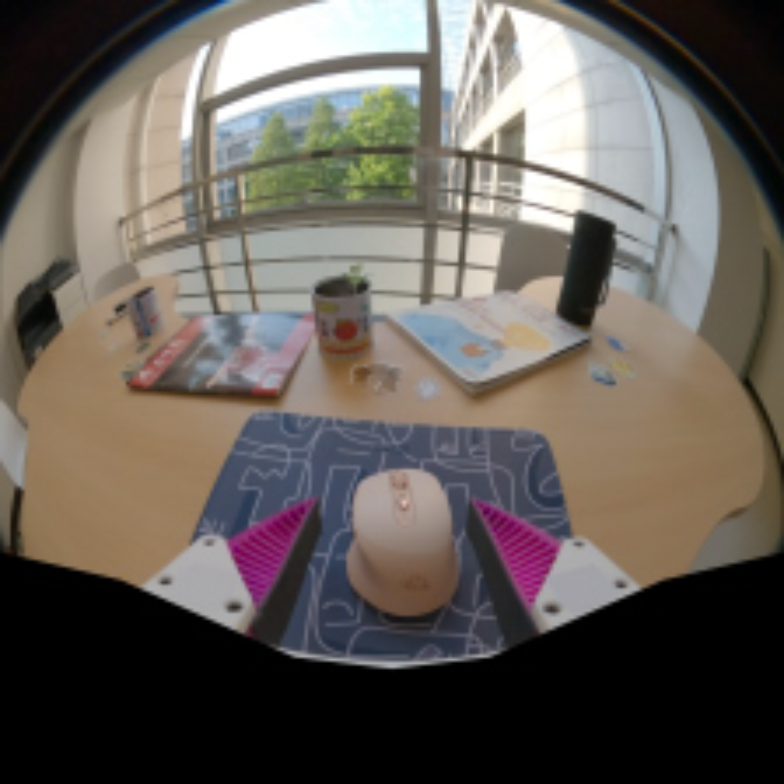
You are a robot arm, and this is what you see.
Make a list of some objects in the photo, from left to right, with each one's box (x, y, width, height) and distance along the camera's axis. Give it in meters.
1. red magazine: [126, 312, 189, 84]; 0.388 m
2. dark blue mouse pad: [192, 413, 378, 249]; 0.257 m
3. white plant pot: [312, 276, 59, 81]; 0.341 m
4. green plant: [343, 266, 28, 28]; 0.348 m
5. beige computer mouse: [346, 469, 112, 147]; 0.155 m
6. small sticker: [416, 378, 25, 21]; 0.343 m
7. white chair: [494, 224, 76, 66]; 1.059 m
8. black cylindrical speaker: [556, 210, 60, 116]; 0.393 m
9. small sticker: [588, 360, 28, 25]; 0.374 m
10. small sticker: [609, 357, 28, 21]; 0.392 m

